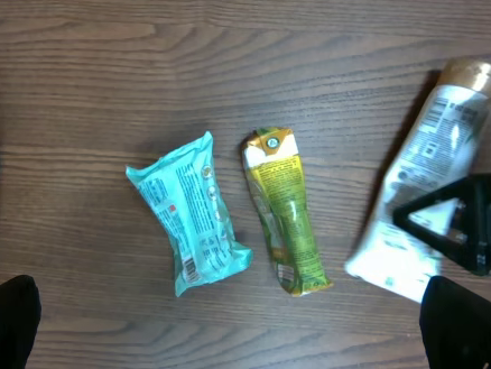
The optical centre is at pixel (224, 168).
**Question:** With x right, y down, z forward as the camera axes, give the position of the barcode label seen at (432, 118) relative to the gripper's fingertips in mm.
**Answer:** 178, -76, 213

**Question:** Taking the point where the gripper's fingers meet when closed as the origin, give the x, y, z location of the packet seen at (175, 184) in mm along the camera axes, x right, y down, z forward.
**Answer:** -41, -20, 221

